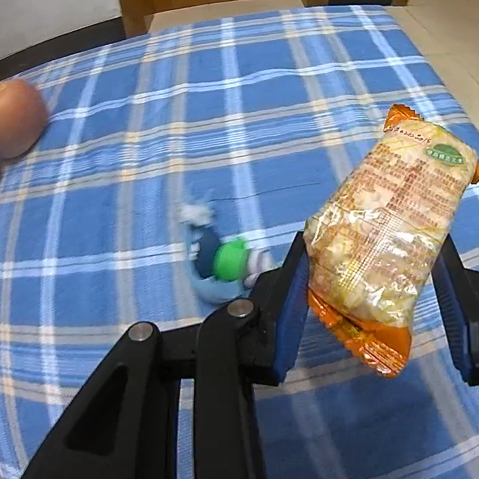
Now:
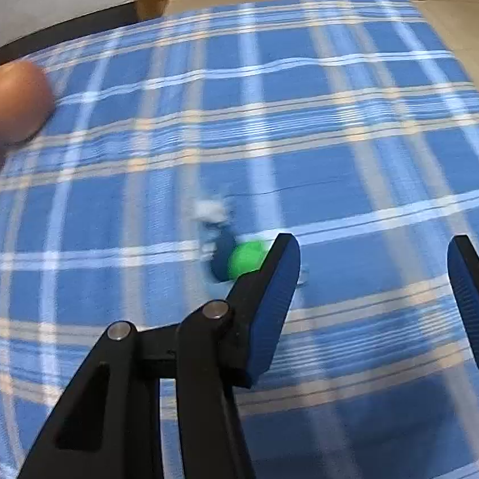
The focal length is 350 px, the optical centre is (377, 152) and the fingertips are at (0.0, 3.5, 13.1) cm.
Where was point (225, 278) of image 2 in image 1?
[208, 275]
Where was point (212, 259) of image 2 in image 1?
[197, 259]
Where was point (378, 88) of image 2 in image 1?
[352, 94]
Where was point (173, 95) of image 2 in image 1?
[159, 108]
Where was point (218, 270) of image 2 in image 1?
[203, 268]
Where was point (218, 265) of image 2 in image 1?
[203, 264]
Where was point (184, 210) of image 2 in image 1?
[171, 215]
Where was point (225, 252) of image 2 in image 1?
[209, 252]
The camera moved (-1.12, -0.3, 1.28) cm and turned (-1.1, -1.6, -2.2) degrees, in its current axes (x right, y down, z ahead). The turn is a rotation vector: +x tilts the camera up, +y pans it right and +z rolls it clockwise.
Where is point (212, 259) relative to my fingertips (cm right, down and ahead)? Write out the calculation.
In image 1: (197, 259)
Lens distortion: noticeable, but triangulation still works here
Without the rotation = (197, 259) rotated by (1.1, 1.6, 2.2) degrees = (206, 244)
Parallax in y = 244 - 259 = -15 px
Pixels from centre = 244 - 152 = 92 px
Depth = (focal length * move down - pixels from centre * move ahead) / parallax = (350 * (-0.3) - 92 * 1.28) / (-15) = (-105 - 117.76) / (-15) = -222.76 / (-15) = 14.9 cm
Right of the camera: about -7.9 cm
Down from the camera: about 5.1 cm
Offset = (right, down, depth) - fingertips = (-7.9, 5.1, 14.9) - (0.0, 3.5, 13.1) = (-7.9, 1.6, 1.8) cm
If I closed now, would that point be between the fingertips? no
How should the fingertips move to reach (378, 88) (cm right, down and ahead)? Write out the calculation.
In image 1: (352, 94)
Lens distortion: small
Without the rotation = (352, 94) rotated by (1.1, 1.6, 2.2) degrees = (364, 86)
Parallax in x = 364 - 378 = -14 px
Pixels from centre = 364 - 377 = -13 px
Depth = (focal length * move right - pixels from centre * move ahead) / parallax = (350 * (-1.12) - (-13) * 1.28) / (-14) = (-392 - (-16.64)) / (-14) = -375.36 / (-14) = 26.8 cm
Right of the camera = (x - centre x) * depth / focal length = (378 - 377) * 26.8 / 350 = 0.1 cm
Down from the camera = (y - centre y) * depth / focal length = (88 - 152) * 26.8 / 350 = -4.9 cm
Offset = (right, down, depth) - fingertips = (0.1, -4.9, 26.8) - (0.0, 3.5, 13.1) = (0.1, -8.4, 13.7) cm
If I closed now, would that point be between the fingertips? no
